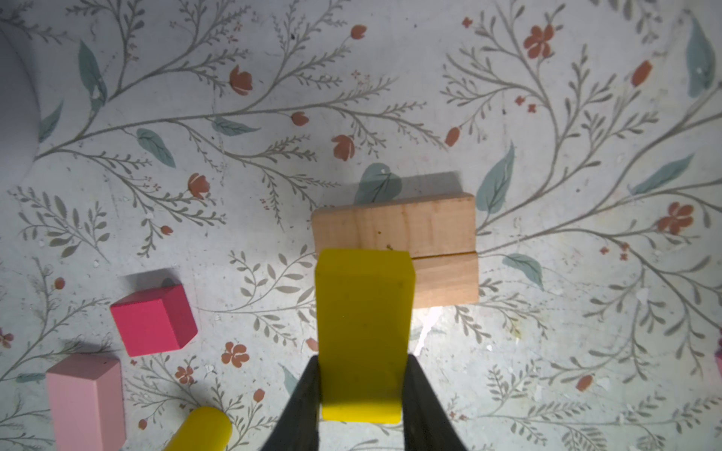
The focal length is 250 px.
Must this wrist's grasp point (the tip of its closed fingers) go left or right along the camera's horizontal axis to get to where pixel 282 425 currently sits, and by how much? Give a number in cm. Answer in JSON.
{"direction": "left", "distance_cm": 1.9}

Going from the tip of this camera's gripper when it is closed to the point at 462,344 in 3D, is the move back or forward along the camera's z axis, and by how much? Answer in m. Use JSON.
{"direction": "forward", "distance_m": 0.050}

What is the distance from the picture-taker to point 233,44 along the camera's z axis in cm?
11.7

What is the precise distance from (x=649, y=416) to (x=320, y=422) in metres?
0.196

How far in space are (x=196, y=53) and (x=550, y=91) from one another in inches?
6.48

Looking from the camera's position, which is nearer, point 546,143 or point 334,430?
point 546,143

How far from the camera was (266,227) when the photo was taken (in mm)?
134

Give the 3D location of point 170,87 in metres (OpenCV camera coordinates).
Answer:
(-0.092, -0.062, 0.122)

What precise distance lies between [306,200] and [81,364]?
0.163 m

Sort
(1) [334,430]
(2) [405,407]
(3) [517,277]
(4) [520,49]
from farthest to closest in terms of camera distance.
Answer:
1. (1) [334,430]
2. (3) [517,277]
3. (4) [520,49]
4. (2) [405,407]

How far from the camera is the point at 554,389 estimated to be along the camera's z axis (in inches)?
5.82

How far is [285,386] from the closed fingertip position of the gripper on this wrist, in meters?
0.086

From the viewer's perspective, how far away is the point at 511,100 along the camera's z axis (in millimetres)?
117

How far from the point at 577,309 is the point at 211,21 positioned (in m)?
0.227

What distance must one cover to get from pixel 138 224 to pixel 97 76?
0.225ft

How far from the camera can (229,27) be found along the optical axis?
116 millimetres

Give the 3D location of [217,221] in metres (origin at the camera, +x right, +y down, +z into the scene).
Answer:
(-0.076, -0.002, 0.135)

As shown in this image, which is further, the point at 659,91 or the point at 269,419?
the point at 269,419

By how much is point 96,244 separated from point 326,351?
0.490 feet

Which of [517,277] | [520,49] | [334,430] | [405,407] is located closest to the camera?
[405,407]

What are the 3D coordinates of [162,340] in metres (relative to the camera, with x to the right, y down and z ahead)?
(-0.105, 0.057, 0.134)

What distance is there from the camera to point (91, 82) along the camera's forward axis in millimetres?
123

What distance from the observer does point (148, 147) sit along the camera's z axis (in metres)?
0.128

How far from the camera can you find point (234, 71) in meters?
0.119

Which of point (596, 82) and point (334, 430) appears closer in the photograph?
point (596, 82)

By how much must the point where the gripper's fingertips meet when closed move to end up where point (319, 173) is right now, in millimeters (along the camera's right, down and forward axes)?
(-20, -75, 33)

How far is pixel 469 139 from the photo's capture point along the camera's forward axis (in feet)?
0.399
